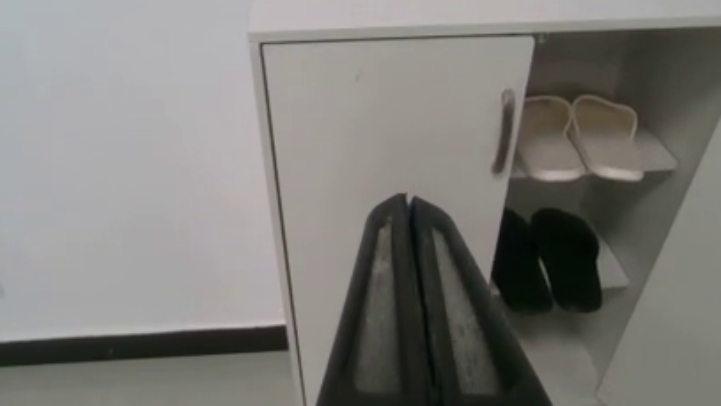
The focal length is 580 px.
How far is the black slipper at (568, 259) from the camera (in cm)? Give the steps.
Real size ≈ 9.7 cm
Edges: (545, 267), (597, 250)
Size in the image = √((597 - 545)² + (267 - 250)²) = 55 px
Distance from the camera = focal length × real size / size in the image = 580 × 9.7 / 55 = 102.3 cm
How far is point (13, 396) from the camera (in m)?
1.27
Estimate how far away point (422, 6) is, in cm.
60.8
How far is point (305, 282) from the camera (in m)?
0.79
